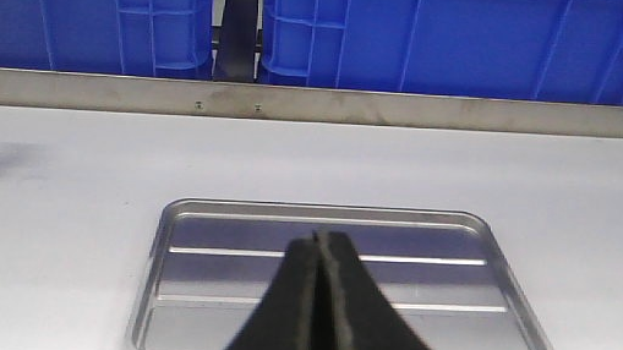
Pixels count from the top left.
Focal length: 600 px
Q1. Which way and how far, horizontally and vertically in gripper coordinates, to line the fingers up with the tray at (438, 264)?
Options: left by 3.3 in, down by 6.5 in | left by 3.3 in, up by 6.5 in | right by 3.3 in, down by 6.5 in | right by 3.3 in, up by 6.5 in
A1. right by 3.3 in, down by 6.5 in

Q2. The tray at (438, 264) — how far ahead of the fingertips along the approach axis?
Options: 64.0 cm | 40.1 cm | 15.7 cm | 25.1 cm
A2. 25.1 cm

